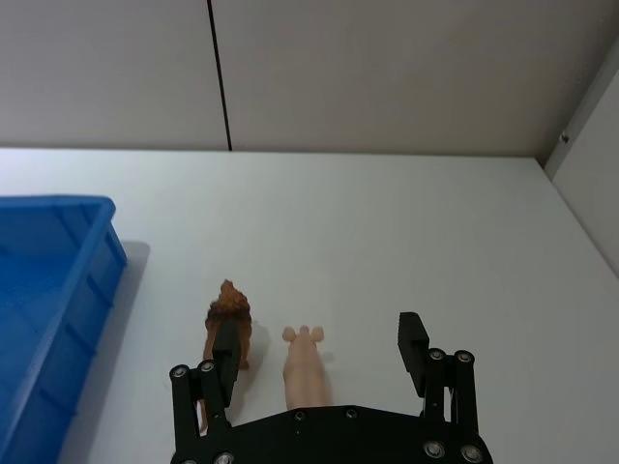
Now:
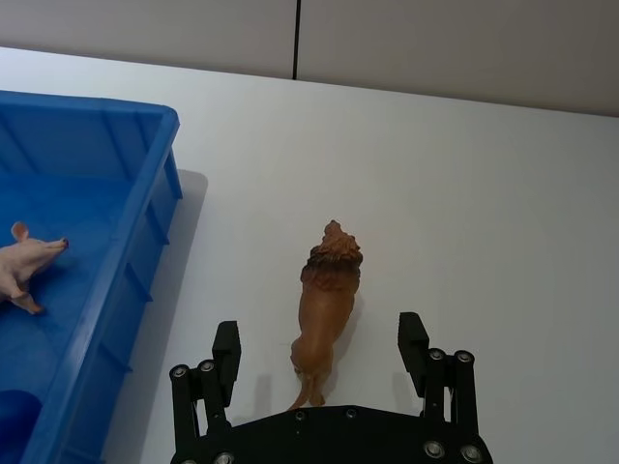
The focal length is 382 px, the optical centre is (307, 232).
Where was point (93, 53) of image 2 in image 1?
[57, 144]
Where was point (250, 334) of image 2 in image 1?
hidden
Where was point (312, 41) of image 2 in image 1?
[238, 119]
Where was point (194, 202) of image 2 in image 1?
[138, 268]
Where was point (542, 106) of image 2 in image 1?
[441, 153]
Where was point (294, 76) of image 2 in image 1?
[229, 147]
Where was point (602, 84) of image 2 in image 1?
[483, 133]
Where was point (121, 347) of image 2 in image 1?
[67, 395]
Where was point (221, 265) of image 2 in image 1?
[155, 319]
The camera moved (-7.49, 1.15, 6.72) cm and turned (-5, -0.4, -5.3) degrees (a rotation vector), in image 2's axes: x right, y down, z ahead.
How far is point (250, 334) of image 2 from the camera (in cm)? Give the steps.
In image 1: hidden, so can't triangulate
Depth ≈ 24.6 cm
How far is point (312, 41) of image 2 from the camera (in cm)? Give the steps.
In image 1: (238, 119)
Lens distortion: small
With the camera's turn undone = (238, 119) rotated by (5, 0.4, 5.3) degrees = (251, 76)
Shift in x = 251 - 312 = -61 px
Pixels from centre = 251 - 307 = -56 px
Depth = (focal length · move right - pixels from centre · move ahead) / shift = (382 · (-7.49) - (-56) · 6.72) / (-61) = (-2861.18 - (-376.32)) / (-61) = -2484.86 / (-61) = 40.7 cm
